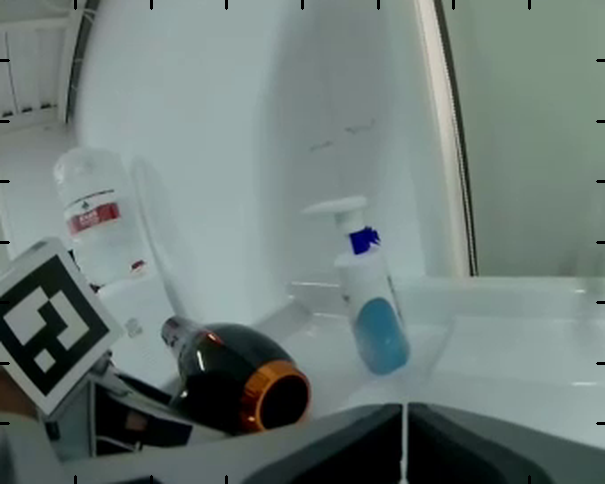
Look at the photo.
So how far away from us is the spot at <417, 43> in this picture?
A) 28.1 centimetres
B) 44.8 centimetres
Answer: A
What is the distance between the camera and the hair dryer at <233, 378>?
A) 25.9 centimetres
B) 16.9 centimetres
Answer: B
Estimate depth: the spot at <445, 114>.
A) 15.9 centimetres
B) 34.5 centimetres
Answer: B
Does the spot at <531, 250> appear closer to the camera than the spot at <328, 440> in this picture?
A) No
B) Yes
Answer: A
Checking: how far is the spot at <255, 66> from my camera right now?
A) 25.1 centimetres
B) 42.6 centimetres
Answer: B
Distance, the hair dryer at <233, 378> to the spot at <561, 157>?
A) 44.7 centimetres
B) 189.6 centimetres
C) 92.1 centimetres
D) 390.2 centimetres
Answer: A
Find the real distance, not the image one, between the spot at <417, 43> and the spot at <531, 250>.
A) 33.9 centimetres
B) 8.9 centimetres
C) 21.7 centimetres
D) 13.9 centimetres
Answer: A
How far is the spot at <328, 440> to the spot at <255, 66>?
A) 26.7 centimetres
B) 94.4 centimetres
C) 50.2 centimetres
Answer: C
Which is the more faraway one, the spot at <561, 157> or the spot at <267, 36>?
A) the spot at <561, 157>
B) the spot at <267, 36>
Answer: B
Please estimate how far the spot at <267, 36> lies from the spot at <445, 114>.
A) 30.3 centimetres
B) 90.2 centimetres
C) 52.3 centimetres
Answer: A
